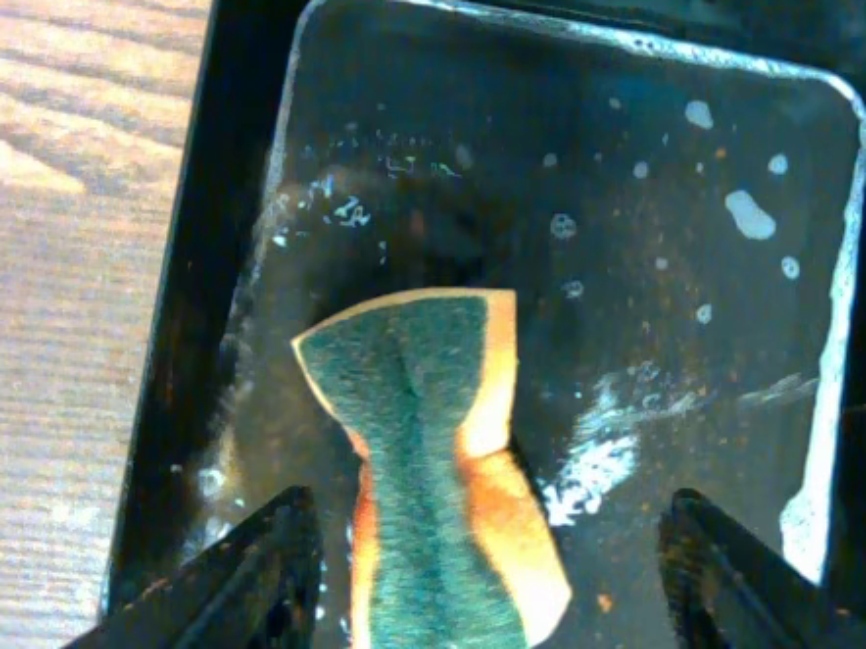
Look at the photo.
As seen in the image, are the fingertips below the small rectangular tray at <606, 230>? Yes.
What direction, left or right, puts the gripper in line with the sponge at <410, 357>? Left, I think.
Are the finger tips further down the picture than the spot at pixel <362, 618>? No.
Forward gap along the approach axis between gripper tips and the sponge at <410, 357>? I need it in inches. 2.1 inches ahead.
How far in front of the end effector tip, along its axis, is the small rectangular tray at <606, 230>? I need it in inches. 4.1 inches or so.
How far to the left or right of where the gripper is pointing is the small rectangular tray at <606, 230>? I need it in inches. Probably 1.3 inches to the right.
